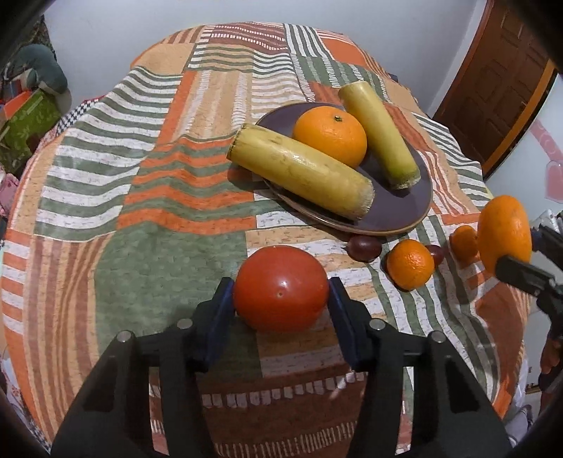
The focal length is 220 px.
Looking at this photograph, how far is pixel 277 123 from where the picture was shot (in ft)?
0.695

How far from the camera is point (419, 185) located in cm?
19.4

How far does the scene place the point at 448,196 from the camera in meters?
0.221

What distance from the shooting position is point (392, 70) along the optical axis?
1.213 m

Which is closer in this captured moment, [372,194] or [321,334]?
[321,334]

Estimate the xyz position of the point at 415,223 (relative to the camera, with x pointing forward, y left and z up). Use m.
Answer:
(0.160, -0.113, 0.003)

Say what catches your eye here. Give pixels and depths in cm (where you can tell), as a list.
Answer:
- patchwork cloth [148, 197]: 14.8 cm
- wooden door [500, 81]
- red tomato [280, 299]: 9.3 cm

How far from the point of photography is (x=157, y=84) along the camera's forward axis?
24.0 cm

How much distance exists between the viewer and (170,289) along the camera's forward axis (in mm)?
113

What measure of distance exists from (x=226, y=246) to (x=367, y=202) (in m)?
0.101

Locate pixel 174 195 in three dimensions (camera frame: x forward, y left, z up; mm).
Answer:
(155, 86, 26)

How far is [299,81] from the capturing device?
0.299m

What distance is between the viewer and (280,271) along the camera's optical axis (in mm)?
98

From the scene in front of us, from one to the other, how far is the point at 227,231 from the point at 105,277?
9.4 cm

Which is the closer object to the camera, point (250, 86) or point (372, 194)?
point (372, 194)

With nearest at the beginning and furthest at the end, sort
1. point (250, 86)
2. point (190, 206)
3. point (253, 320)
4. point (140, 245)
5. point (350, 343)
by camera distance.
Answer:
point (350, 343) < point (253, 320) < point (140, 245) < point (190, 206) < point (250, 86)

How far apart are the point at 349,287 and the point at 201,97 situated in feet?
0.968

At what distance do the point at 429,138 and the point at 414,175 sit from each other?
0.196 meters
